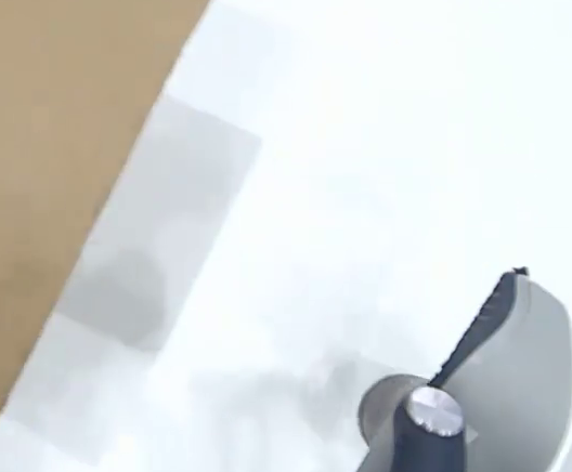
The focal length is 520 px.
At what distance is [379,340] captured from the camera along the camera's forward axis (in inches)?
12.70

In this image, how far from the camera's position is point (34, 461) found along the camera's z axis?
290mm

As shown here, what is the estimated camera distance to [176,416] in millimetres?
304

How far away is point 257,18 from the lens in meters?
0.350

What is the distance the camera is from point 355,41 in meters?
0.353

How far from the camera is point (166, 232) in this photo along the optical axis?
32.2cm

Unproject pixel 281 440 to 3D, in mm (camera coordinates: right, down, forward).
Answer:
(-4, 120, 307)

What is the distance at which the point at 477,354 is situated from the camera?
0.090 meters

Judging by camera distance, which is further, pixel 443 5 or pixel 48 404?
pixel 443 5

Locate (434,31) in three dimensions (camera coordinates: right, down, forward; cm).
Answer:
(9.2, -13.1, 35.8)

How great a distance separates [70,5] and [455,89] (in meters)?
0.255

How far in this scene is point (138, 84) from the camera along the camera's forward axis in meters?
0.162

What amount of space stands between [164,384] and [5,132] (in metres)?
0.195

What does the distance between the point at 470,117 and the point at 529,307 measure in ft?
0.903

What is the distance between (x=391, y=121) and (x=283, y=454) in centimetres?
21.4

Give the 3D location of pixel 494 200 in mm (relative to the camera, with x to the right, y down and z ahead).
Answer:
(122, -21, 343)

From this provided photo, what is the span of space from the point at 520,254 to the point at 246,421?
19.2 centimetres

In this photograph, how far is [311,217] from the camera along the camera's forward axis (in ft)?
1.088

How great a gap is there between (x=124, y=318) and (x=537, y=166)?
271 mm

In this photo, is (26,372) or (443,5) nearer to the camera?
(26,372)
